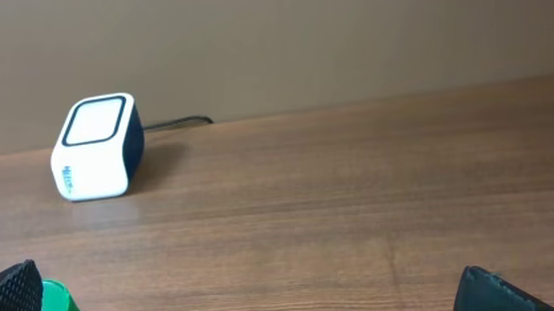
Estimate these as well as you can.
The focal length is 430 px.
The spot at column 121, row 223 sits 449 millimeters from the camera.
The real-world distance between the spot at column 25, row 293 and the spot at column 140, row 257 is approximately 326 millimeters.
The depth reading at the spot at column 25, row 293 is 87 millimeters.
